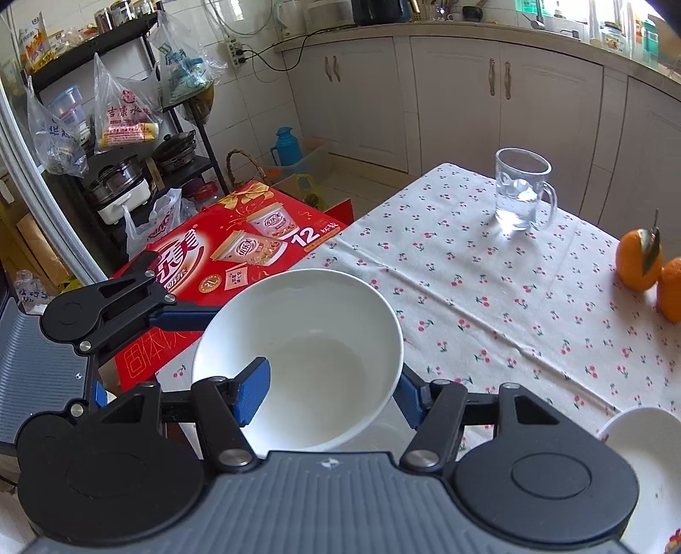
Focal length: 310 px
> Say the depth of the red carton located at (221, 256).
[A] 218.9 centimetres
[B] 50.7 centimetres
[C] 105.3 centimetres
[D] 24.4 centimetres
[B] 50.7 centimetres
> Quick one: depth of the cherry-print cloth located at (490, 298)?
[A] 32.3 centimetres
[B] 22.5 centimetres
[A] 32.3 centimetres
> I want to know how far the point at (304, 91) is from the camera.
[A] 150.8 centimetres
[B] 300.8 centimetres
[A] 150.8 centimetres
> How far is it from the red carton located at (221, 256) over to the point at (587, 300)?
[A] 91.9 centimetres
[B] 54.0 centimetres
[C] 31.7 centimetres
[B] 54.0 centimetres
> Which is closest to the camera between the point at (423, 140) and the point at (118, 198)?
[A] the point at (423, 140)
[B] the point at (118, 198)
[B] the point at (118, 198)
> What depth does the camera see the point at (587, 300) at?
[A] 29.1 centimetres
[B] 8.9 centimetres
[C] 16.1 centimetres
[A] 29.1 centimetres
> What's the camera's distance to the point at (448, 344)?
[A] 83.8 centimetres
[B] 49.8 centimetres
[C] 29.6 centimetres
[C] 29.6 centimetres
